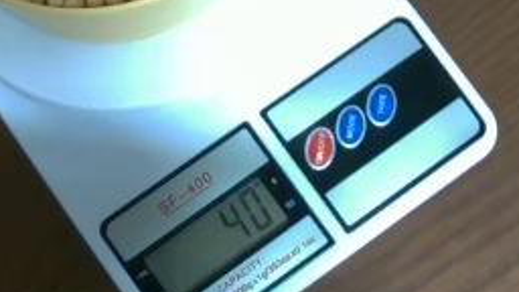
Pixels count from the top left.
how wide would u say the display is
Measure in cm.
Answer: 1.9 cm
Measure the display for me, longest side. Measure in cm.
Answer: 5.1 cm
